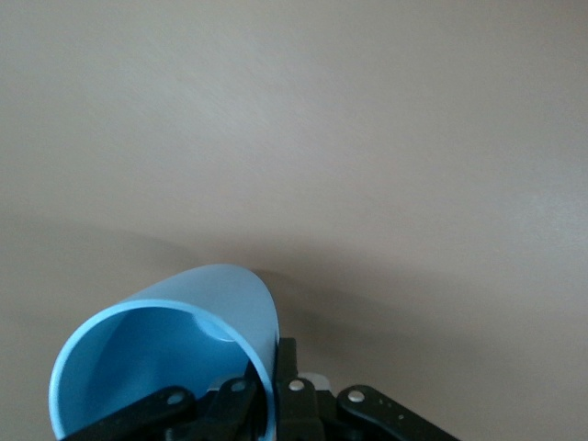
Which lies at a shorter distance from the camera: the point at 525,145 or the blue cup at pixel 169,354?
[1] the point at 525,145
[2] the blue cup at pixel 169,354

2

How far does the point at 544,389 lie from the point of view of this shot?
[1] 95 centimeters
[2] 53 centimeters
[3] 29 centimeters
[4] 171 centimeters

3

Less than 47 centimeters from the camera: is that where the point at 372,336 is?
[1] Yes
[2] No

1

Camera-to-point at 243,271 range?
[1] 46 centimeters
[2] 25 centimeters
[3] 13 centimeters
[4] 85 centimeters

2

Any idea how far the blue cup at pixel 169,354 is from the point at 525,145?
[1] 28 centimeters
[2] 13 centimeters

1

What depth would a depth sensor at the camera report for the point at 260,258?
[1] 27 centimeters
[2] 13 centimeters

1

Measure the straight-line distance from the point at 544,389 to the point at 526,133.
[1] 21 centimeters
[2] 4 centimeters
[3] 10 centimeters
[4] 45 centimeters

1

